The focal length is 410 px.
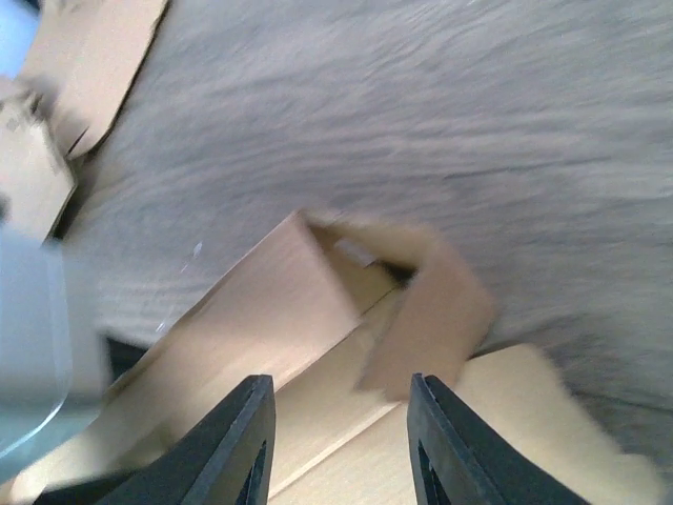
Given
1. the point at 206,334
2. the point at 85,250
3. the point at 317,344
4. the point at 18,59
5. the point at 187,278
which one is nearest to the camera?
the point at 317,344

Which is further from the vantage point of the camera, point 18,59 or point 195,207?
point 18,59

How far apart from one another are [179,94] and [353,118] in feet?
0.699

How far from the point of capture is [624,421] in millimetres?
155

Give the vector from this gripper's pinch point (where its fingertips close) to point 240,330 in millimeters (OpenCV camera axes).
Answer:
(-35, -6, 51)

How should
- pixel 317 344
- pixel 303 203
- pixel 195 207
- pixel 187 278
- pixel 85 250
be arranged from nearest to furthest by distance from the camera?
pixel 317 344 < pixel 303 203 < pixel 187 278 < pixel 195 207 < pixel 85 250

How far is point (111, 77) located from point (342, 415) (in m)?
0.467

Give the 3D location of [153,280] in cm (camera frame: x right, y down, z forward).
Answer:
(-14.5, 2.2, 32.7)

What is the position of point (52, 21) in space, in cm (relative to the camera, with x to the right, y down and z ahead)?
(-42.6, -34.8, 61.3)

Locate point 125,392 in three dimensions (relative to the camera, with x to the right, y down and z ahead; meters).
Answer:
(-0.086, 0.058, 0.168)

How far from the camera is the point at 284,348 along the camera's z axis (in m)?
0.136

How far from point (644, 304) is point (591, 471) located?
2.67 inches

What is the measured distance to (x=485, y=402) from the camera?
0.174 meters

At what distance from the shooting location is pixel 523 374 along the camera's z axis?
0.173 m

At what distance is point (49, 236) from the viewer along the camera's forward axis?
0.415m

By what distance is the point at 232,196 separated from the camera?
308mm

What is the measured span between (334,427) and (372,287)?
2.69 inches

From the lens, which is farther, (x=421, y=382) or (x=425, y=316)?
(x=425, y=316)

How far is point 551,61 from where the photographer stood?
8.32 inches

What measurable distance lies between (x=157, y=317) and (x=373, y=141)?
0.675ft

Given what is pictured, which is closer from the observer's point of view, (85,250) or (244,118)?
(244,118)

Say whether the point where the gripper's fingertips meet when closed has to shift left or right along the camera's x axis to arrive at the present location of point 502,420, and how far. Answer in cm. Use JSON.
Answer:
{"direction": "right", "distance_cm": 6.8}

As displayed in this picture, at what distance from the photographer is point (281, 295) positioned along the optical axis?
0.461 feet

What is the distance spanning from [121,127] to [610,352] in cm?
46.4

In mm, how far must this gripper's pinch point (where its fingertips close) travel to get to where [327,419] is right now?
105

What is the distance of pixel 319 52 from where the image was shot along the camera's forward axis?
0.306 m

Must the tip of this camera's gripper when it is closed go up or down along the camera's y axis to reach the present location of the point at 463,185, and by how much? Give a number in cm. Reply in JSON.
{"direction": "up", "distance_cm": 7.0}
